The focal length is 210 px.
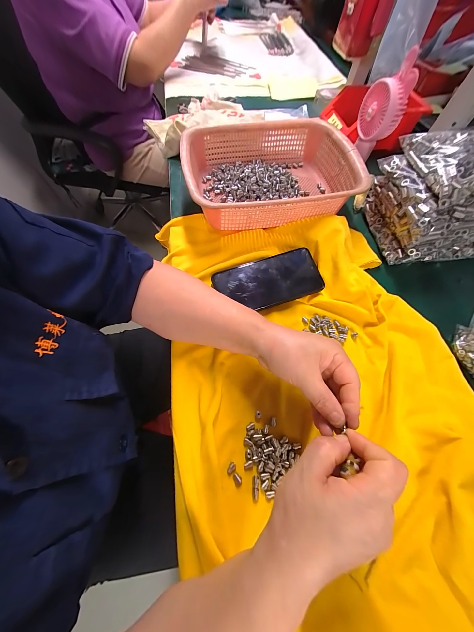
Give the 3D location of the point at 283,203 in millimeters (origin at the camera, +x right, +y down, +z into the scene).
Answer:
(71, -170, 322)

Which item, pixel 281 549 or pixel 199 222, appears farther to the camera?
pixel 199 222

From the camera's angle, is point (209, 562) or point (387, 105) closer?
point (209, 562)

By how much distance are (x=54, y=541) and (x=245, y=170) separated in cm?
52.7

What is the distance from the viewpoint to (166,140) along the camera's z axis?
17.34 inches

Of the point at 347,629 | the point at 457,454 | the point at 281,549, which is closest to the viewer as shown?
the point at 281,549

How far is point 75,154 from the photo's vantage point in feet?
3.048

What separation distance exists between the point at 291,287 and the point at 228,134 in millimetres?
323

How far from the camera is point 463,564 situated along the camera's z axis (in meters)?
0.196

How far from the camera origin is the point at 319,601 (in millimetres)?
202

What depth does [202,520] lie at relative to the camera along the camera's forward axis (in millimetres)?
211

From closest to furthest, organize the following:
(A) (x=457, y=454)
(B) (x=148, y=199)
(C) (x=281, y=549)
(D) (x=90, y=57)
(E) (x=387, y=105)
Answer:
(C) (x=281, y=549) → (A) (x=457, y=454) → (E) (x=387, y=105) → (D) (x=90, y=57) → (B) (x=148, y=199)

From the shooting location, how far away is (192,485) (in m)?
0.223

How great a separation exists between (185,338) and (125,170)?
0.927 metres

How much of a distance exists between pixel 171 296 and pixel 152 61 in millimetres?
733

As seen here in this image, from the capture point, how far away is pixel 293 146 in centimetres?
43.8

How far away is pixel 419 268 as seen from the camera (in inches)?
15.33

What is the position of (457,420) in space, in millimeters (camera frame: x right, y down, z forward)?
(272, 129, 262)

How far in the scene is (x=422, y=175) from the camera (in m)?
0.295

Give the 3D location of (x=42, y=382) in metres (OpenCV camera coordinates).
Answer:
(-0.155, 0.053, 0.169)

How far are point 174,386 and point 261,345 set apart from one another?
0.132m

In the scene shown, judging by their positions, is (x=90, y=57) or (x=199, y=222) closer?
(x=199, y=222)

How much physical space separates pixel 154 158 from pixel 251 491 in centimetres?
108.1
